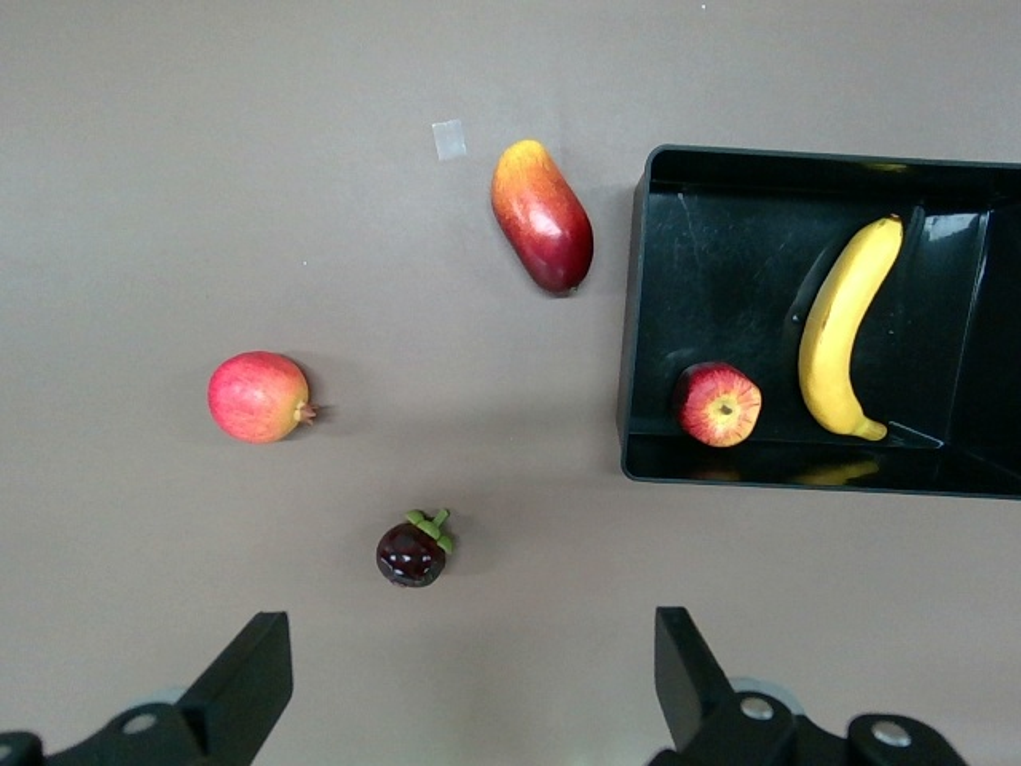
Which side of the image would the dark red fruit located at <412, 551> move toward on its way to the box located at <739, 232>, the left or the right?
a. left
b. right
b.
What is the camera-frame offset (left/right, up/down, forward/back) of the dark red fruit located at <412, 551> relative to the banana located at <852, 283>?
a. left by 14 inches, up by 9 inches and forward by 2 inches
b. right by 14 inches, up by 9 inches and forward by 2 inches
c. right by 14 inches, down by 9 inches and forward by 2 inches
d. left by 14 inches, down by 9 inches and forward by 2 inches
d.
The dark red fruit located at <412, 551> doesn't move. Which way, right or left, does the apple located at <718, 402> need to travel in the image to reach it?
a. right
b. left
b.
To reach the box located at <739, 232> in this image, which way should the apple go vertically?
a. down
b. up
b.
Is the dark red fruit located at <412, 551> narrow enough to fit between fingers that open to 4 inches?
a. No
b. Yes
b.
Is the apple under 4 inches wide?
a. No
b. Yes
b.
